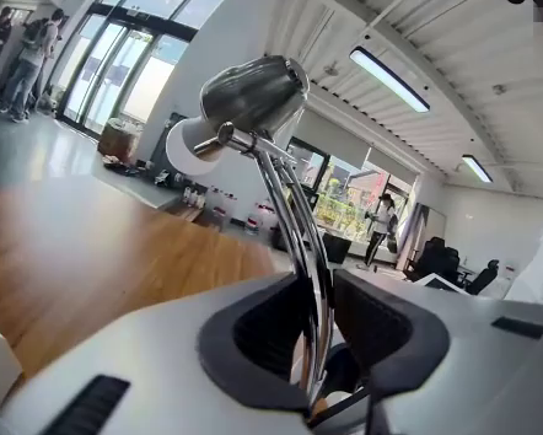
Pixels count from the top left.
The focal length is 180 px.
### How far is the surface at 406,21 away from the surface at 229,22? Answer in a sentence.
The straight-line distance between the surface at 406,21 and the surface at 229,22 is 324 cm.

### For the surface at 192,85 and the surface at 392,71, whose distance to the camera is larger? Answer in a sentence.
Of the surface at 192,85 and the surface at 392,71, the more distant from the viewpoint is the surface at 192,85.

### Does the surface at 392,144 lie beyond 470 cm of the camera?
No

### distance from camera to the surface at 406,21? Answer in a sentence.
The estimated depth of the surface at 406,21 from the camera is 82 cm.

### Distance from camera to the surface at 440,224 minus distance to the surface at 485,215: what is it? Answer in a sentence.
The front-to-back separation from the surface at 485,215 back to the surface at 440,224 is 99 cm.

### Need depth of the surface at 229,22 from the camera. Answer in a sentence.
From where the picture was taken, the surface at 229,22 is about 241 cm away.

